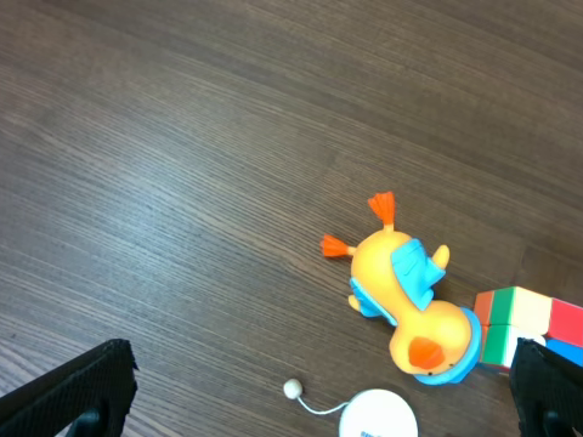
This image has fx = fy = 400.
Q: Depth of point column 201, row 174 from the viewer?
A: It's 29.8 centimetres away.
Q: I'd like the distance from the camera to point column 518, row 319.
A: Somewhere near 22.6 centimetres.
Q: Pick the farther one: point column 122, row 335 or point column 271, row 149.
A: Point column 271, row 149, it's more distant.
